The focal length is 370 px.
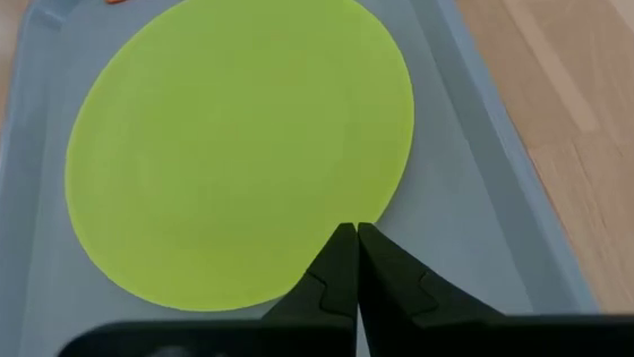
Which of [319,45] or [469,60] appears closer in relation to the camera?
[469,60]

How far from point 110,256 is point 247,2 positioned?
8.33 inches

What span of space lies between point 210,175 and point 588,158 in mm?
233

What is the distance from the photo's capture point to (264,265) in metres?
0.211

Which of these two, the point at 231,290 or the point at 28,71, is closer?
the point at 231,290

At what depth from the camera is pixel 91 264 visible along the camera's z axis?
25.2 cm

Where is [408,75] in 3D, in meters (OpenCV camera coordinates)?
(0.057, -0.065, 0.230)

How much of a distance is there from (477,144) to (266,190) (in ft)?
0.437

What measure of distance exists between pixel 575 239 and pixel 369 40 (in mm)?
173

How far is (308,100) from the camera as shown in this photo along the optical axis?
0.831 feet

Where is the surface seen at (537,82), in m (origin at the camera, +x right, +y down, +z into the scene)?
(0.142, -0.062, 0.233)

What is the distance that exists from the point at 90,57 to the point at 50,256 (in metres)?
0.182

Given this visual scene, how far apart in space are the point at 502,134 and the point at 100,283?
10.68 inches

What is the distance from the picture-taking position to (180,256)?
0.747 feet

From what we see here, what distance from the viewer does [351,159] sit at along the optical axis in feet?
0.741

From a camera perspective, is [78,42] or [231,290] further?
[78,42]

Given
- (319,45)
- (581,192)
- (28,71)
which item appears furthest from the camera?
(28,71)

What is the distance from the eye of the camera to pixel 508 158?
0.204 metres

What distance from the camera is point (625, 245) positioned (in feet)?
0.612

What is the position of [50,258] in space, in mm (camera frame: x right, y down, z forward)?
(-189, 57, 261)

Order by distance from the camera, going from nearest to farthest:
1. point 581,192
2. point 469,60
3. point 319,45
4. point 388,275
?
1. point 388,275
2. point 581,192
3. point 469,60
4. point 319,45

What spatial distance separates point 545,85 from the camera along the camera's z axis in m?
0.230

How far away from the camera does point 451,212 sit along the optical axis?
0.695 feet
